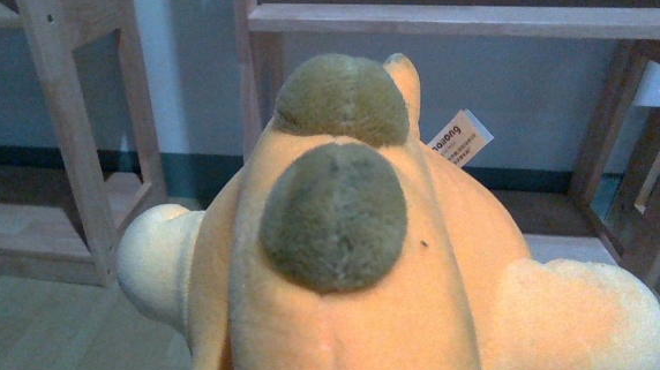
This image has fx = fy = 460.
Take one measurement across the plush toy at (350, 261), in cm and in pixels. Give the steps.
Physical span: about 14.3 cm
Edges: (119, 261), (572, 261)
Span in pixels = 572 - 119 = 453 px
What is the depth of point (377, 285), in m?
0.069
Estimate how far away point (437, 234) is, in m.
0.080
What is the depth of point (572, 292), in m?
0.125
